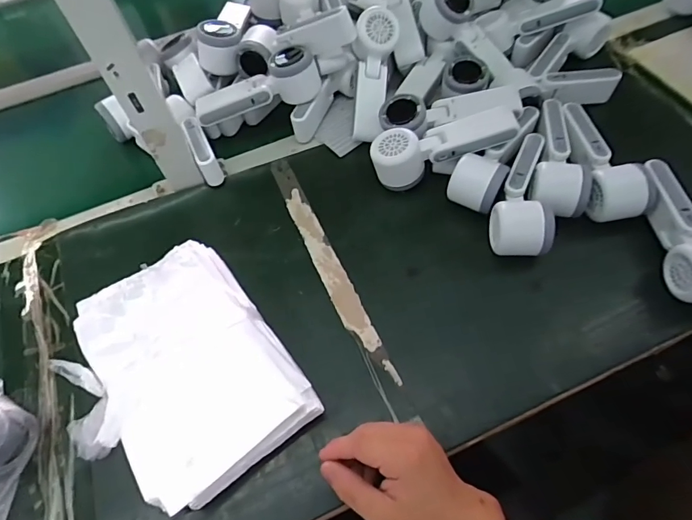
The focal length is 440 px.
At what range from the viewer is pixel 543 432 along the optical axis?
1028 mm

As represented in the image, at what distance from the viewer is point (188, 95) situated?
596 mm

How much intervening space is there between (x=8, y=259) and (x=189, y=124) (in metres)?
0.272

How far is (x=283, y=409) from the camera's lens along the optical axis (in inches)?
14.93

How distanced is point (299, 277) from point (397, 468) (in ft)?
0.763

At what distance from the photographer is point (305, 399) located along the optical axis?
1.271ft

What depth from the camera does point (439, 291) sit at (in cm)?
47.7

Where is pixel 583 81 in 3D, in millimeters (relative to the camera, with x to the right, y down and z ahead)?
(294, -221, 551)

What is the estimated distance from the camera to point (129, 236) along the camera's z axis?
0.523m

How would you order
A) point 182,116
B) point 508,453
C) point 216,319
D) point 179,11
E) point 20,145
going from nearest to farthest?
point 216,319
point 182,116
point 179,11
point 508,453
point 20,145

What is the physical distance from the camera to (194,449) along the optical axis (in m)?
0.366

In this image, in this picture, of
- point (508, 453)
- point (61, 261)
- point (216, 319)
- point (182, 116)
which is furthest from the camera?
point (508, 453)

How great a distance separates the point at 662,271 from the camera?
452mm

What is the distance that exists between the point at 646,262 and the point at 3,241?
75.4 cm

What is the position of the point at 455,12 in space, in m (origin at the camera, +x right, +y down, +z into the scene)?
(0.142, -0.320, 0.574)

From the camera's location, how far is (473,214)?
507 millimetres

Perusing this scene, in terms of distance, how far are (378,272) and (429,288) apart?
59 mm

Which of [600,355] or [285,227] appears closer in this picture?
[600,355]

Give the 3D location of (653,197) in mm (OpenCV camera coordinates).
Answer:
(325, -66, 470)

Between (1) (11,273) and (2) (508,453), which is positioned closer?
(1) (11,273)

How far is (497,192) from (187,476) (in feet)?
1.311

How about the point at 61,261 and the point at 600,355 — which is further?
the point at 61,261

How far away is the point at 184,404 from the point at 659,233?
0.502 meters
